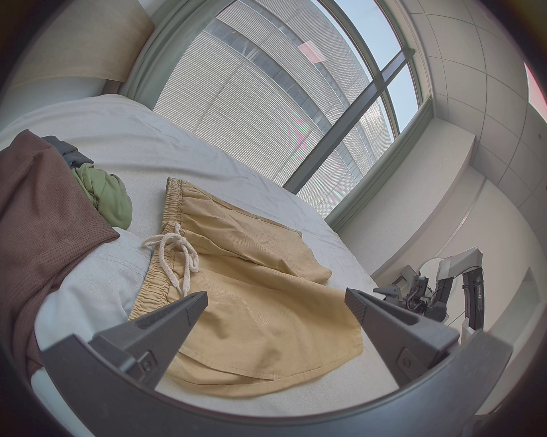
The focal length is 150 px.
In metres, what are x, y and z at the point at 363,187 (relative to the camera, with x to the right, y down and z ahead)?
(1.121, -0.404, 1.647)

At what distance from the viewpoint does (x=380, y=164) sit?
153.6 cm

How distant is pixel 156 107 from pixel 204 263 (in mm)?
1117

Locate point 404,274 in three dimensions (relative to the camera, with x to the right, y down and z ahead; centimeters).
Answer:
(191.7, 80.9, 163.9)

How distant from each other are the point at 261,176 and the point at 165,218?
0.91 m

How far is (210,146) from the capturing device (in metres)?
0.79

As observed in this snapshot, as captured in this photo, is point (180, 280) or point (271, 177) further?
point (271, 177)

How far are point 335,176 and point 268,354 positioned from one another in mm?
1725

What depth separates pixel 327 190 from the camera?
1.67m

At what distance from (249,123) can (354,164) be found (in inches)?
50.75

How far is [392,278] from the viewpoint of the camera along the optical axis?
70.84 inches

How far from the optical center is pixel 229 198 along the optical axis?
440 mm

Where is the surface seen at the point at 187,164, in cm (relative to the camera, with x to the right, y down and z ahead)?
(-27.2, -17.3, 41.2)

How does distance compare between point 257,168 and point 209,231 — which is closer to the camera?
point 209,231

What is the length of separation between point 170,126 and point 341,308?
1028mm

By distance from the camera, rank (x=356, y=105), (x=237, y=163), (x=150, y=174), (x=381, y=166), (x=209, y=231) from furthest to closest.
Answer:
(x=381, y=166) → (x=356, y=105) → (x=237, y=163) → (x=150, y=174) → (x=209, y=231)

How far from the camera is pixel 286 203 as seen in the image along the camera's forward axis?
90.3cm

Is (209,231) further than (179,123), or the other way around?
(179,123)

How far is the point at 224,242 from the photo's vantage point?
22.6 centimetres

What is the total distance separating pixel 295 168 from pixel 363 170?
38.94 inches

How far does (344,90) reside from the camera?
1.05 m

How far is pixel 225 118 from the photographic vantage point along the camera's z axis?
2.973 feet

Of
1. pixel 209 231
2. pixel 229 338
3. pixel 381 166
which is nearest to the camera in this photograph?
pixel 229 338
